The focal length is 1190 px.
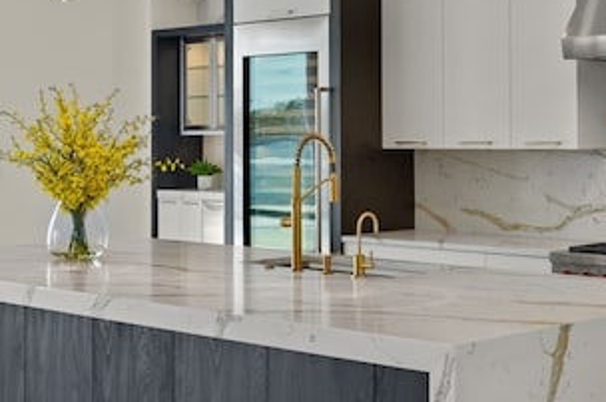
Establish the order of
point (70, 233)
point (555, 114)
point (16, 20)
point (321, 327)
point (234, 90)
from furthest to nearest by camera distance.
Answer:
point (16, 20) → point (234, 90) → point (555, 114) → point (70, 233) → point (321, 327)

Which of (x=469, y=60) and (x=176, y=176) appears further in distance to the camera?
(x=176, y=176)

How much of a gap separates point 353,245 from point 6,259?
2.29m

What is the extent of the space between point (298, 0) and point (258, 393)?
2980 mm

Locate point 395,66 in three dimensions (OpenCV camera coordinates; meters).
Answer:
(0.45, -0.66, 5.88)

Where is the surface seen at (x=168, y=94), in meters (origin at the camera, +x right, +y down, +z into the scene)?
(-1.09, -0.87, 9.58)

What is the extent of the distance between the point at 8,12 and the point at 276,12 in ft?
12.6

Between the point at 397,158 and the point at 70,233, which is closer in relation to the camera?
the point at 70,233

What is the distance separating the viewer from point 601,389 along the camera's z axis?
2941 millimetres

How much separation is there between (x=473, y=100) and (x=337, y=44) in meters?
0.70

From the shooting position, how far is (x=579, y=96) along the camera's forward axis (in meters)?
5.21

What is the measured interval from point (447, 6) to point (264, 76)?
40.9 inches

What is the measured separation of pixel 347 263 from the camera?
391cm

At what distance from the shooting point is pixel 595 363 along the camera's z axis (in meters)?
2.91

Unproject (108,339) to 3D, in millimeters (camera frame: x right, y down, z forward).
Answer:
(-615, 440, 3749)

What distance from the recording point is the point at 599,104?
5.34m

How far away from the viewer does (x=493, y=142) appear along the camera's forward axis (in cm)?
548

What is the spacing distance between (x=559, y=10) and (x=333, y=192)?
7.21 feet

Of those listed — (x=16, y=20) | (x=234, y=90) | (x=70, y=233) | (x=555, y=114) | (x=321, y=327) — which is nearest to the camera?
(x=321, y=327)

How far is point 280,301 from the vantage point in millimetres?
3041

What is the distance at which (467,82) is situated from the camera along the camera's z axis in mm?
5586

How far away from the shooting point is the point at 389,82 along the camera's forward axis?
5906 millimetres

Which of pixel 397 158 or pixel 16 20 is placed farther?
pixel 16 20
